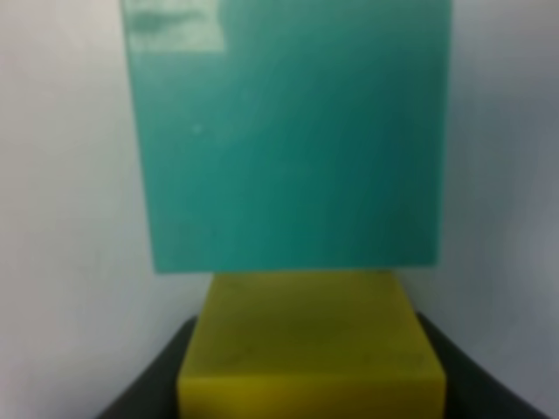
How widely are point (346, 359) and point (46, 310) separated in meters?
0.076

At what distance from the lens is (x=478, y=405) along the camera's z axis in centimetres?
9.3

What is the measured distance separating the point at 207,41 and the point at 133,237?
0.187 ft

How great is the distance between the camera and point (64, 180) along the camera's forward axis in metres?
0.117

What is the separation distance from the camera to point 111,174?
0.381 ft

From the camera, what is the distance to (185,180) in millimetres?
84

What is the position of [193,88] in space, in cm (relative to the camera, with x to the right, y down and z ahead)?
(-1.3, -1.8, 8.0)

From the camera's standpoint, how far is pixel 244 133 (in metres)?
0.083

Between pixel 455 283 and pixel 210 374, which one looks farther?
pixel 455 283

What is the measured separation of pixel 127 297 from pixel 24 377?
1.32 inches

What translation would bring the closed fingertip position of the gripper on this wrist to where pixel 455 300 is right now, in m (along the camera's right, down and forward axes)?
(0.038, -0.009, 0.003)

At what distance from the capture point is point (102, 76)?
11.0 cm

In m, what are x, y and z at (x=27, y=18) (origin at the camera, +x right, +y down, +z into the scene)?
(-0.050, -0.038, 0.107)

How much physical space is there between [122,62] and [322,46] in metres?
0.050

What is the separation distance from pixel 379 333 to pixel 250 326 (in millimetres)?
22

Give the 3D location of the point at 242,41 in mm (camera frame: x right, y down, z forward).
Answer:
(-6, -25, 78)

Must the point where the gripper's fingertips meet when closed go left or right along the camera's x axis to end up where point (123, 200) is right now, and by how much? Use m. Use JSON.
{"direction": "left", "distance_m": 0.037}

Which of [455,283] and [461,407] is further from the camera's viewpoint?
[455,283]

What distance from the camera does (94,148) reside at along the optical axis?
0.376 ft

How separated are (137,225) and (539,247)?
90mm

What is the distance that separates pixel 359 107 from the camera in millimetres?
81

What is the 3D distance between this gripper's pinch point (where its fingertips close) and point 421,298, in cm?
3.1

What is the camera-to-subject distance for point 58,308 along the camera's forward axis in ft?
0.410

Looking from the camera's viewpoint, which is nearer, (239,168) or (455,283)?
(239,168)
